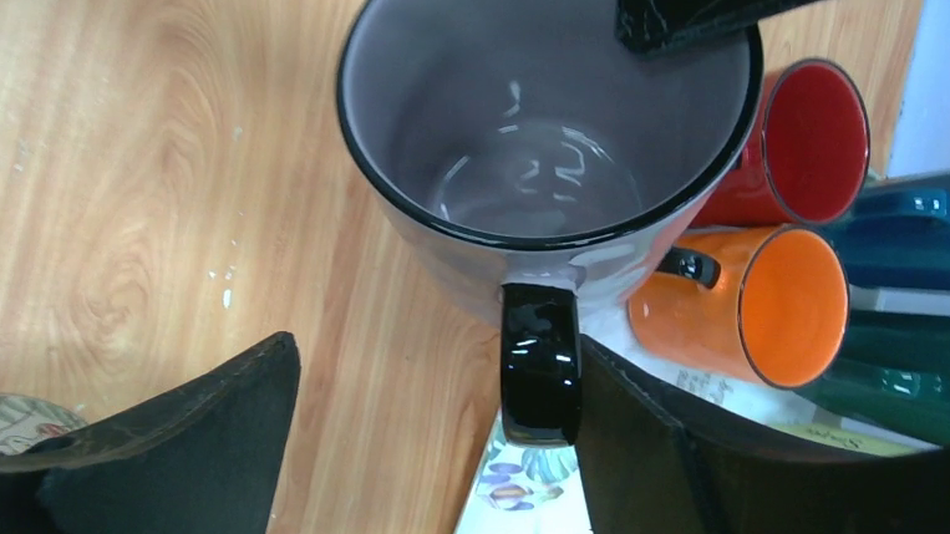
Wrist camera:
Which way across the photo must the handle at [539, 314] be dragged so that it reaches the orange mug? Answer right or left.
right

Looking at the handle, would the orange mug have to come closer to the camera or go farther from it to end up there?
closer

